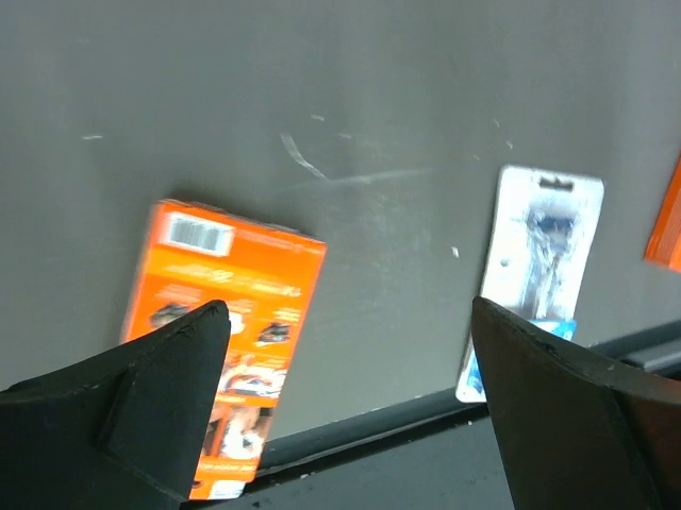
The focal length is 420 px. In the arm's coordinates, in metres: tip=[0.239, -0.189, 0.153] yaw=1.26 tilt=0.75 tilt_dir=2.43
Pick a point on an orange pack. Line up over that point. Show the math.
Orange pack: at (204, 254)
Spot straight below the gripper: (289, 254)
Offset right in the image: about -0.048 m
Offset up in the image: about 0.003 m
Image right, in the arm's axes = (cos(yaw), sin(yaw)) = (cos(1.26), sin(1.26)) = (0.306, 0.952)
Image up, in the arm's axes = (-sin(yaw), cos(yaw)) = (-0.952, 0.306)
Move = offset right * image right + offset up * image up = -0.048 * (0.306, 0.952) + 0.003 * (-0.952, 0.306) = (-0.018, -0.045) m
Target = tip + move = (0.239, -0.189) + (-0.018, -0.045) = (0.221, -0.234) m
Distance to move = sqrt((-0.018)^2 + (-0.045)^2) = 0.048 m
Lined up already (within 0.02 m)? 0.048 >= 0.02, so no
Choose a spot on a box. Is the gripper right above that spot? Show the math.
Box: at (663, 252)
Spot straight below the gripper: (289, 254)
Offset right in the image: about 0.340 m
Offset up in the image: about -0.023 m
Image right, in the arm's axes = (cos(yaw), sin(yaw)) = (cos(1.26), sin(1.26)) = (0.306, 0.952)
Image up, in the arm's axes = (-sin(yaw), cos(yaw)) = (-0.952, 0.306)
Move = offset right * image right + offset up * image up = 0.340 * (0.306, 0.952) + (-0.023) * (-0.952, 0.306) = (0.126, 0.317) m
Target = tip + move = (0.239, -0.189) + (0.126, 0.317) = (0.365, 0.128) m
Distance to move = sqrt(0.126^2 + 0.317^2) = 0.341 m
Lined up (within 0.02 m)? 0.341 >= 0.02, so no
